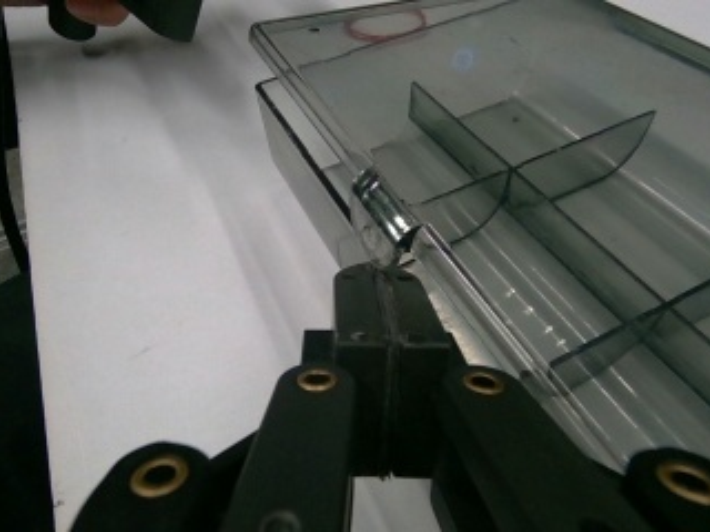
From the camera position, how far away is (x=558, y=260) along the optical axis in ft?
0.509

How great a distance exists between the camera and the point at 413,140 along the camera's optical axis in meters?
0.203

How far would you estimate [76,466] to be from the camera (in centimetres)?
12.9

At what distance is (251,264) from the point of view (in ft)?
0.563

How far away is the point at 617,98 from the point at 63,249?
216 millimetres

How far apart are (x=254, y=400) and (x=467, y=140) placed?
0.112 meters

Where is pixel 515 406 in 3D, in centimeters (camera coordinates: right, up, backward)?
(2.1, -1.9, -6.5)

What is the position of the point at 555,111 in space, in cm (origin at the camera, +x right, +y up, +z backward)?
(8.3, 6.4, -20.6)

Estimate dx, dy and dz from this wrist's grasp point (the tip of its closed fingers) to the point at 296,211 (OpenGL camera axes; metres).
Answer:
(-0.024, 0.028, -0.073)

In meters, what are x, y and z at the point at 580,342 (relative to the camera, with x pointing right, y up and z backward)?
(0.064, -0.022, -0.142)

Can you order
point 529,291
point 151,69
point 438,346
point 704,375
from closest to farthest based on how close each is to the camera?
1. point 438,346
2. point 704,375
3. point 529,291
4. point 151,69

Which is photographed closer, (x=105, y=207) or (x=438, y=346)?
(x=438, y=346)

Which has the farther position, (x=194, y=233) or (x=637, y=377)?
(x=194, y=233)

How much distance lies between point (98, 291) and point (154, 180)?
5.9 centimetres

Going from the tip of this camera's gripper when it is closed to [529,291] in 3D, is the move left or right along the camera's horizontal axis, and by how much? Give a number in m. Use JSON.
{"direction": "right", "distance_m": 0.053}

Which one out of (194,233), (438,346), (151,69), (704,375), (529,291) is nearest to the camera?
(438,346)

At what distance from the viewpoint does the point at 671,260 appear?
16.1cm

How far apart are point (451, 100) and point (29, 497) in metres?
0.252

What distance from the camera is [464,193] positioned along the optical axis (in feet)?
0.545

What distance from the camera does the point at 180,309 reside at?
161 mm

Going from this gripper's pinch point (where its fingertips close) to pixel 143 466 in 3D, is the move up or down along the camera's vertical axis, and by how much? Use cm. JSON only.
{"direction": "down", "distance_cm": 1.7}

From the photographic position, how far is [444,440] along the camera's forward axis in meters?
0.073

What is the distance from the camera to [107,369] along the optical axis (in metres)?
0.148

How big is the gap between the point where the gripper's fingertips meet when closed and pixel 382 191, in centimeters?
2.7

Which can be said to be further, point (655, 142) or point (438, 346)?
point (655, 142)

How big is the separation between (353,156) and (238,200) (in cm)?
9.8

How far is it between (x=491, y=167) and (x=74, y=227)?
0.535ft
